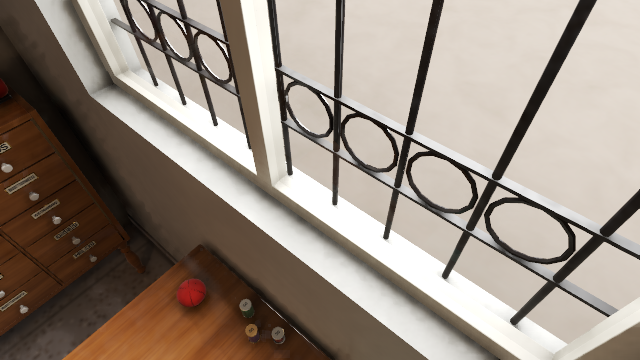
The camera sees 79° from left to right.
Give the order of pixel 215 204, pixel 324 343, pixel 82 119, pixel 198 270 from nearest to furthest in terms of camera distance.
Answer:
pixel 215 204, pixel 324 343, pixel 198 270, pixel 82 119

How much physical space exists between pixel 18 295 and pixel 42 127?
0.681 meters

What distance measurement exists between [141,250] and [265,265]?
141.4 cm

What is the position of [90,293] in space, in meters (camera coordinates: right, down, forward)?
(-1.119, 0.553, 1.887)

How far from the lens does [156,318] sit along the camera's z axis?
1.037 m

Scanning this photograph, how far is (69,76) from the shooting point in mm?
1054

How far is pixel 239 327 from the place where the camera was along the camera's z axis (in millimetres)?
1019

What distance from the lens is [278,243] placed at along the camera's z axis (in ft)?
2.420

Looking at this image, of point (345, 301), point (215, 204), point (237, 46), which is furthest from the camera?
point (215, 204)

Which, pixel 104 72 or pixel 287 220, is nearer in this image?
pixel 287 220

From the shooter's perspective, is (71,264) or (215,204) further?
(71,264)

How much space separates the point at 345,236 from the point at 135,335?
0.685m

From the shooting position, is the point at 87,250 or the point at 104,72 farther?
the point at 87,250

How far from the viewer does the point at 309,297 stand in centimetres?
81.6

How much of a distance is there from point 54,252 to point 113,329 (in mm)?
648

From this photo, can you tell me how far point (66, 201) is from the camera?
4.575 ft

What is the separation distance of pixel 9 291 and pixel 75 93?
2.669ft

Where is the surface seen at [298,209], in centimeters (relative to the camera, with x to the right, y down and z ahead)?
(-4.2, 5.8, 75.5)

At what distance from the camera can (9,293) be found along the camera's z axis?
1408 millimetres

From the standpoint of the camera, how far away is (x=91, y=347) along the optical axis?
991mm

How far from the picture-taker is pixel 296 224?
0.759 meters

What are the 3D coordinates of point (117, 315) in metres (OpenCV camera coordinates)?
(-0.546, 0.365, 1.044)

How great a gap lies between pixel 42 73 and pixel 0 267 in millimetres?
677
